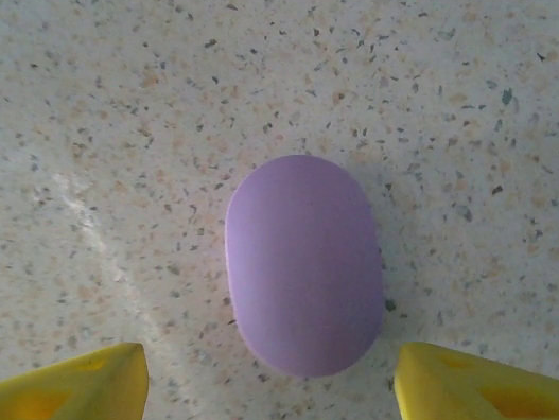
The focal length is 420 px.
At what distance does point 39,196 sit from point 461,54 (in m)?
0.15

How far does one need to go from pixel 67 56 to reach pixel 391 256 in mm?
131

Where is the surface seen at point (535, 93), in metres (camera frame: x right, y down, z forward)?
(0.079, -0.036, 0.130)

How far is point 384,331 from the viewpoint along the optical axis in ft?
0.43

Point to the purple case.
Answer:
(304, 264)

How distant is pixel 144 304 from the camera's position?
0.451 ft

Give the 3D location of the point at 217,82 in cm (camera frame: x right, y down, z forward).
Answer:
(-2.1, -4.3, 13.9)

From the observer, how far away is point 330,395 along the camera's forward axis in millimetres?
131

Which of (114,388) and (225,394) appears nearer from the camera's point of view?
(114,388)

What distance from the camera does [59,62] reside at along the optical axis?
0.473 feet

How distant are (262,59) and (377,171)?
5.3 cm

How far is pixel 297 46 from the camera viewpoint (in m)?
0.14

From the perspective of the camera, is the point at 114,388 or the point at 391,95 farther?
the point at 391,95

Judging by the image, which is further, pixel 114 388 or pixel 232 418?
pixel 232 418

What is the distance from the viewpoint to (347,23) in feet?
0.45

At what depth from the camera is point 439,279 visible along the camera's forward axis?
0.13 meters

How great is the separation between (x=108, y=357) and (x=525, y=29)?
14.9 centimetres

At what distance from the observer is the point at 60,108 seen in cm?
14.3
